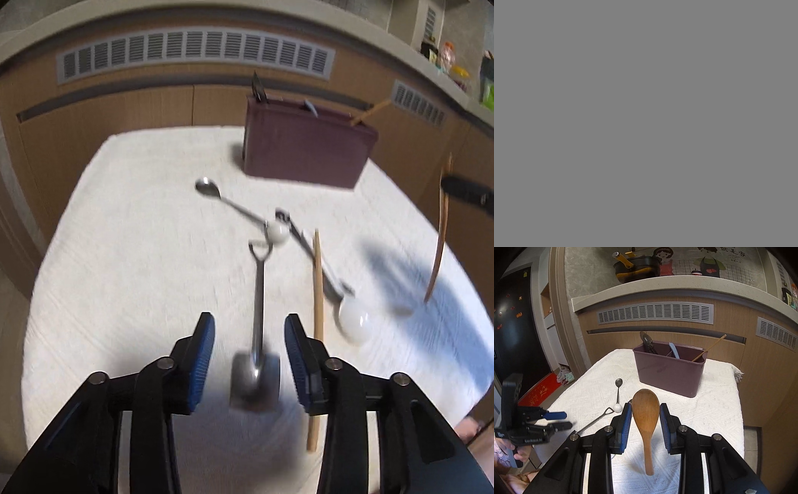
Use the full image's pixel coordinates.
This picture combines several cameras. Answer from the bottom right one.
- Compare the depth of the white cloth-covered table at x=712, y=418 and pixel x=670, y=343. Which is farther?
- Pixel x=670, y=343, it's more distant.
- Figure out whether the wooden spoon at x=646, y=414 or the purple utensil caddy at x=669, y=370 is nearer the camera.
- The nearer one is the wooden spoon.
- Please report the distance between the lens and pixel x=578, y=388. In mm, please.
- Depth: 364 mm.
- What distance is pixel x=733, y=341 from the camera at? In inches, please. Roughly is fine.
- Pixel x=733, y=341 sits about 14 in away.
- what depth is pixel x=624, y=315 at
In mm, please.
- That's 502 mm.
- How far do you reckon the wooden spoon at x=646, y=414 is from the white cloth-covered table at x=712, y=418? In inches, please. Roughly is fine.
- About 8 in, straight-line.
